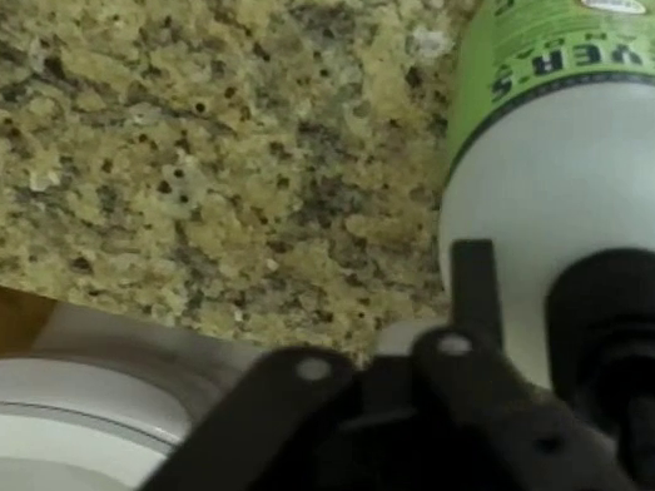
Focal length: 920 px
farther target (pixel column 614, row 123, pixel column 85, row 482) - pixel column 85, row 482
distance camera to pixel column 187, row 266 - 33.3 cm
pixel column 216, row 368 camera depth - 124.8 cm
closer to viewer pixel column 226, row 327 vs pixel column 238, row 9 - pixel column 238, row 9
